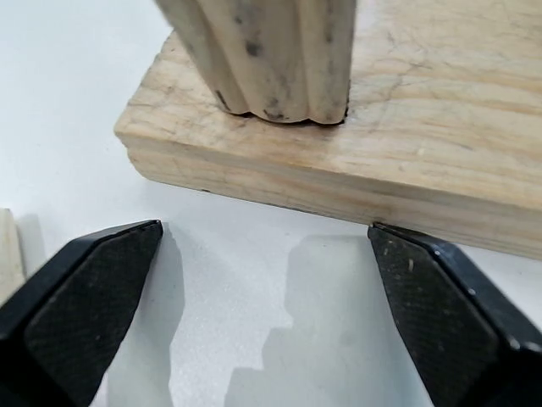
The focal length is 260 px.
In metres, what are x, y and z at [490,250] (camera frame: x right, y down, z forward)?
(0.073, 0.011, 0.085)

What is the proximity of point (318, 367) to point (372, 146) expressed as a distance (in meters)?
0.07

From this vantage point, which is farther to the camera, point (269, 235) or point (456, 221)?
point (269, 235)

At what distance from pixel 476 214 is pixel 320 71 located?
0.06 m

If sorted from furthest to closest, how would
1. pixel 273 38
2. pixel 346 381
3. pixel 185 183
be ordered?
1. pixel 185 183
2. pixel 346 381
3. pixel 273 38

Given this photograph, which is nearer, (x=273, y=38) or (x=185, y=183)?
(x=273, y=38)

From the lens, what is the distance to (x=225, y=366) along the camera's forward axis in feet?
0.27

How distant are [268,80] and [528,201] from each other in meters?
0.08

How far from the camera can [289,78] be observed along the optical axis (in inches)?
2.56

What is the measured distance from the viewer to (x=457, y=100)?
7.9 cm

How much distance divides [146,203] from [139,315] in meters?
0.04

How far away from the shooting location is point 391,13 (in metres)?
0.10

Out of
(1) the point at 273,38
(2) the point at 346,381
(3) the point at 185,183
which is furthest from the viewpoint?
(3) the point at 185,183

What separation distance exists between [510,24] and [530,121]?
4.4cm

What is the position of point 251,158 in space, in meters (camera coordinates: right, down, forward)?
(-0.006, -0.018, 0.078)

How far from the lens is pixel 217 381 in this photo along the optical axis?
0.08 m

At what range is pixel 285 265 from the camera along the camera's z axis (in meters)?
0.10

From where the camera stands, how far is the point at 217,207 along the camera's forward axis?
0.342 feet

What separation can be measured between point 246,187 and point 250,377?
0.205 feet

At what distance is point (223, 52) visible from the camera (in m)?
0.06

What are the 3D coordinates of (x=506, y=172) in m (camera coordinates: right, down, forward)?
(0.067, -0.013, 0.073)

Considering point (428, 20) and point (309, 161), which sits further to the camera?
point (428, 20)

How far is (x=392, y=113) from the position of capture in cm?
7.7
